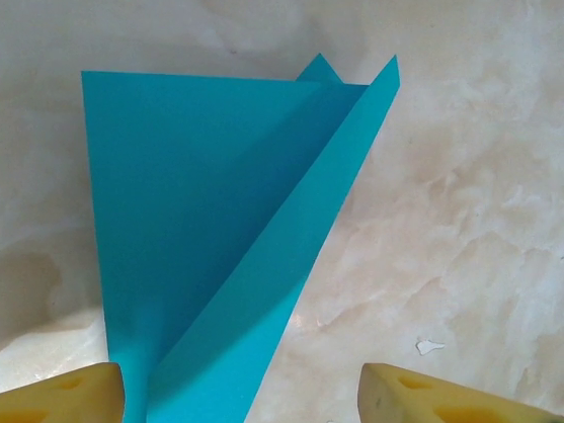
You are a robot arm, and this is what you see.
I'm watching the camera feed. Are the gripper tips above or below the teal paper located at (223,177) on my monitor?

Below

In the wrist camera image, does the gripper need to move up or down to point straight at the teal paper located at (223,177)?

Up

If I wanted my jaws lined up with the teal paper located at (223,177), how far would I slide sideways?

Left: 5mm

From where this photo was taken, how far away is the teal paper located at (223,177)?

101mm

